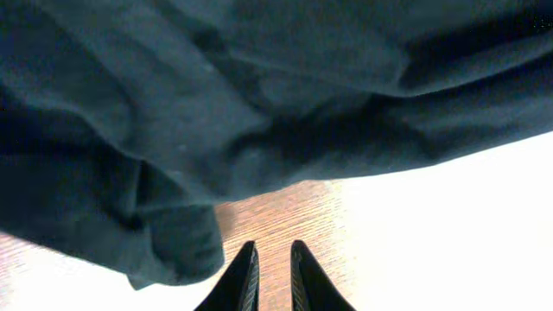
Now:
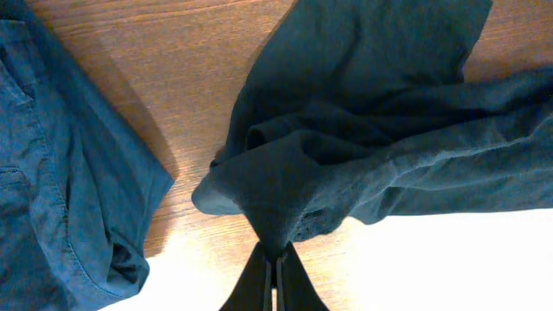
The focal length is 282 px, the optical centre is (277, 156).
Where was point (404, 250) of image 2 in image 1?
[352, 220]
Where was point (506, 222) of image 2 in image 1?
[500, 157]
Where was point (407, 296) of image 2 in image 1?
[362, 280]
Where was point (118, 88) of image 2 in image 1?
out of view
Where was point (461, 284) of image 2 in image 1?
[436, 251]
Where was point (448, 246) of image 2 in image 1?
[417, 205]
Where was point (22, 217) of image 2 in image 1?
out of view
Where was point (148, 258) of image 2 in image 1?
out of view
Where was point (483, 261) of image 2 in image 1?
[465, 216]
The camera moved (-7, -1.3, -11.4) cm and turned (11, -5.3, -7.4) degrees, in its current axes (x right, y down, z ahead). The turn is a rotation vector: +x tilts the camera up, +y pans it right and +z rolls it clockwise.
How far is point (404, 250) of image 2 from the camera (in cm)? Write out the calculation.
In image 1: (352, 220)
Lens distortion: small
With the camera's turn undone = (352, 220) rotated by (-11, 5.3, 7.4) degrees = (374, 295)
Shift in y = 295 - 250 = 45 px
Pixels from centre = 295 - 156 = 139 px
Depth = (focal length * move down - pixels from centre * move ahead) / shift = (282 * (-1.3) - 139 * (-11.4)) / 45 = (-366.6 - (-1584.6)) / 45 = 1218 / 45 = 27.1 cm
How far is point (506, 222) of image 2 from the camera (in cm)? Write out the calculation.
In image 1: (500, 157)
Lens distortion: small
With the camera's turn undone = (500, 157) rotated by (-11, 5.3, 7.4) degrees = (548, 249)
Shift in x = 548 - 506 = 42 px
Pixels from centre = 548 - 277 = 271 px
Depth = (focal length * move right - pixels from centre * move ahead) / shift = (282 * (-7) - 271 * (-11.4)) / 42 = (-1974 - (-3089.4)) / 42 = 1115.4 / 42 = 26.6 cm
